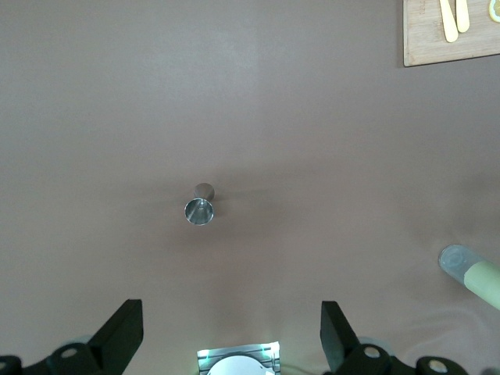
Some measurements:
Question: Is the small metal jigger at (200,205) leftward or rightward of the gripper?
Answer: Left.

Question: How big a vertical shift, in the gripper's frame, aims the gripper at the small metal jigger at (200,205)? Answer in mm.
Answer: 8 millimetres up.

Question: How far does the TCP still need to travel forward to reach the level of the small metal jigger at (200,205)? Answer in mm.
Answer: 345 millimetres.

